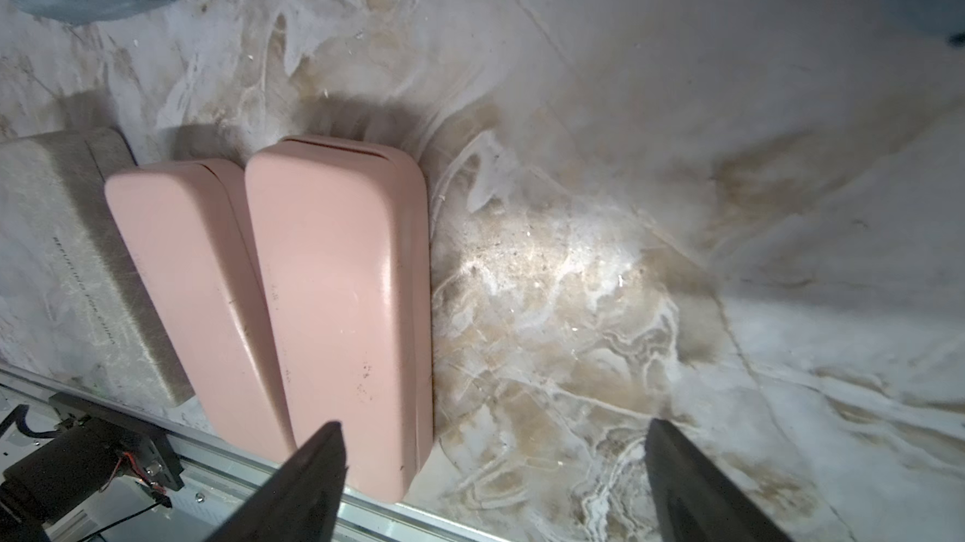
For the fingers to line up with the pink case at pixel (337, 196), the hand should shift 5.6 centimetres left.
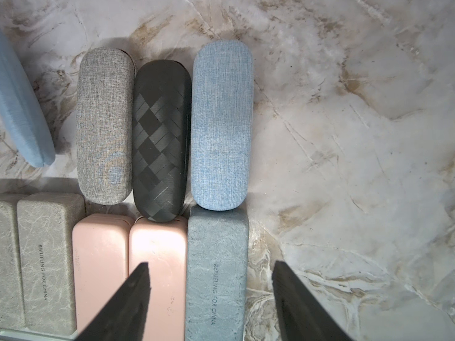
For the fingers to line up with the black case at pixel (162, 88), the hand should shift 5.1 centimetres left.
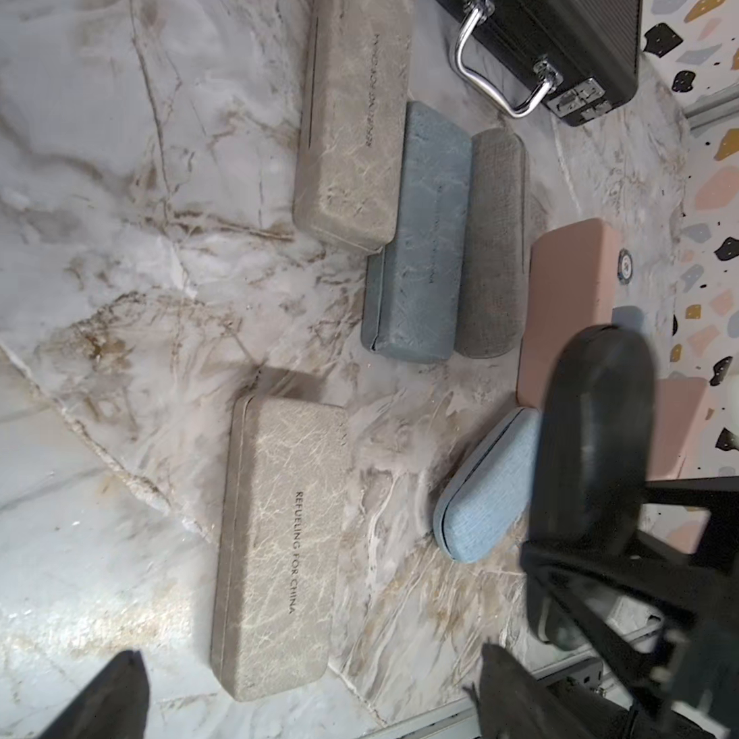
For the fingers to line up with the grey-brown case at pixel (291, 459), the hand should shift 1.2 centimetres left.
